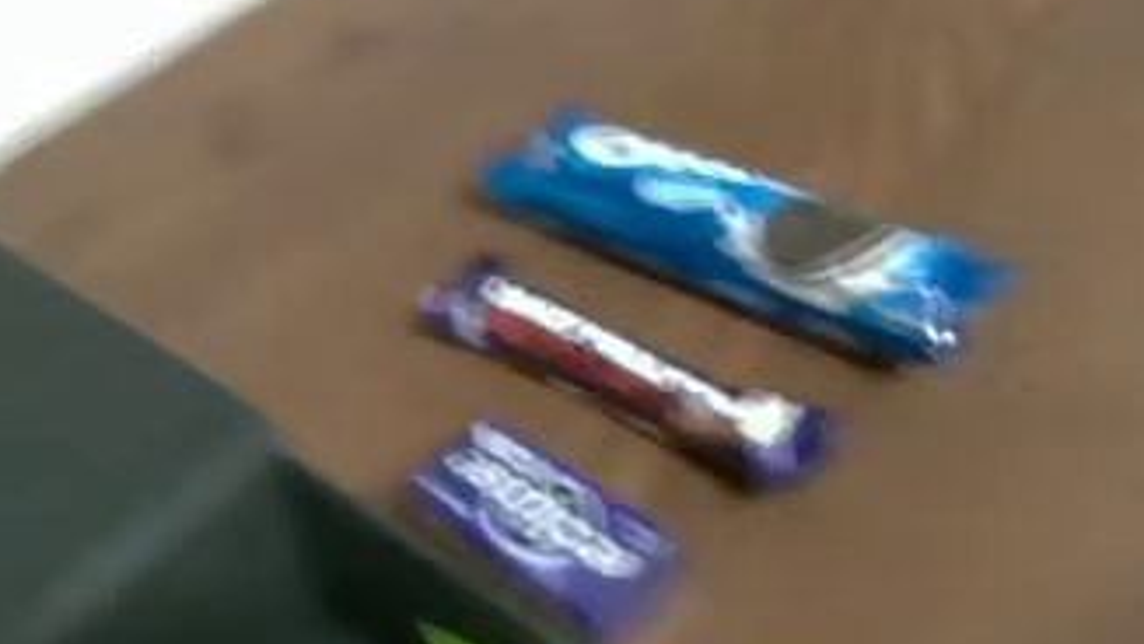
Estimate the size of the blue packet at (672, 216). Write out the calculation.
Real size ≈ 18.2 cm
Endpoints: (503, 158), (966, 318)
Apparent size = √((966 - 503)² + (318 - 158)²) = 490 px
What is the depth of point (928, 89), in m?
0.508
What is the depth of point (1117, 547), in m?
0.338
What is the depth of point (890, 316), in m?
0.368
